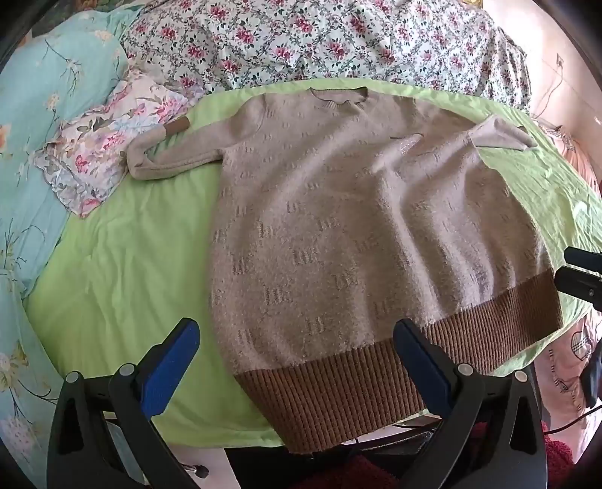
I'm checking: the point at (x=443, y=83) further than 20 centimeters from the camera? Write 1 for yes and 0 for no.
1
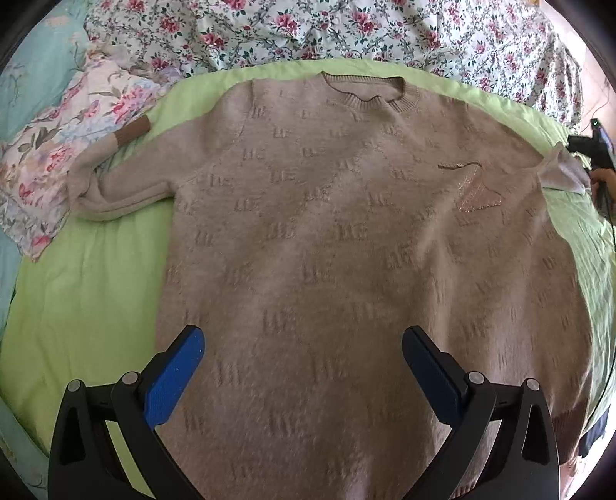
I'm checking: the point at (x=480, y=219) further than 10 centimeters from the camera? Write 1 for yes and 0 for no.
1
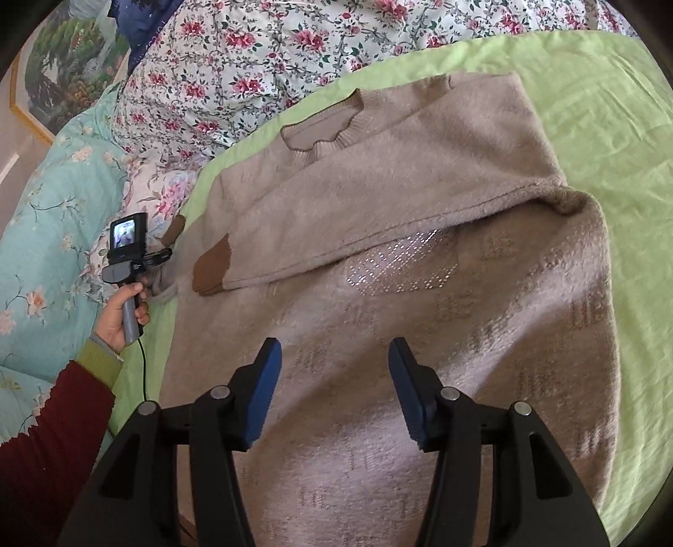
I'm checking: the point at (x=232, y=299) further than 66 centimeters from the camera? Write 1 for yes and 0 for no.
0
